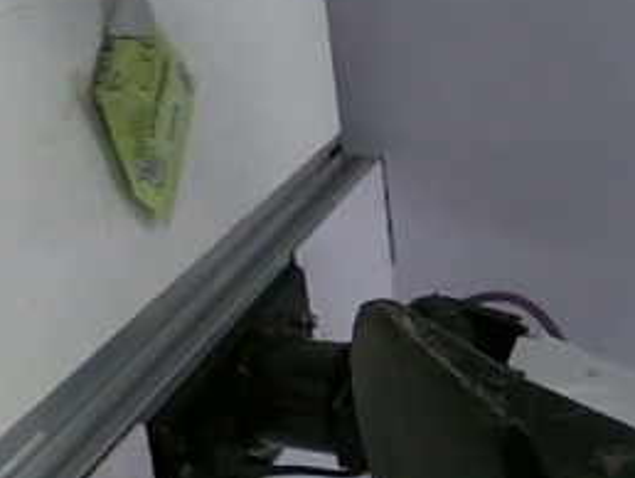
<question>Could you work out the distance between the surface at (40, 284) and the surface at (25, 346)?</question>
<answer>0.026 m</answer>
<question>Estimate depth: the surface at (60, 25).</question>
<answer>0.395 m</answer>
<question>What's the camera depth reading for the surface at (40, 284)?</question>
<answer>0.387 m</answer>
<question>Distance to the surface at (156, 40) exceeds distance to the surface at (25, 346) by how much?</question>
<answer>0.085 m</answer>
<question>Need to know the nearer one: the surface at (158, 121) or the surface at (535, 235).</question>
<answer>The surface at (158, 121)</answer>
